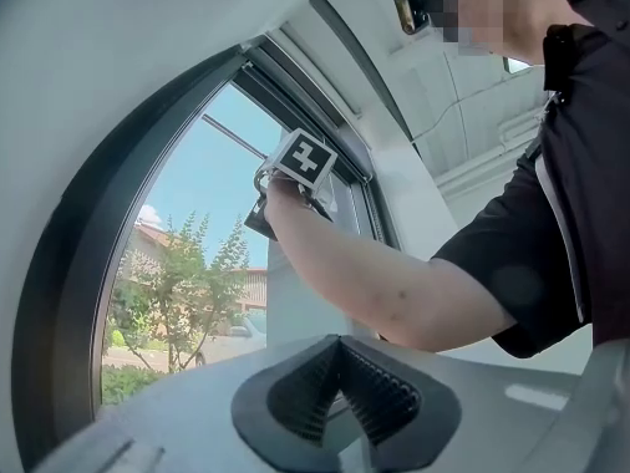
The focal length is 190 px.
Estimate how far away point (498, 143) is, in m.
1.707
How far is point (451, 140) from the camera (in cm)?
172.4
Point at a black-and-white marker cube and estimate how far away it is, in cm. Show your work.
Pixel: (305, 159)
Edges: (281, 142), (327, 175)
Size in the image = sqrt((327 - 281)**2 + (175 - 142)**2) = 57 px
Actual size ~ 7.3 cm
Distance = focal length * actual size / size in the image = 190 * 7.3 / 57 = 24.3 cm
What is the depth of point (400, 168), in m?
0.830
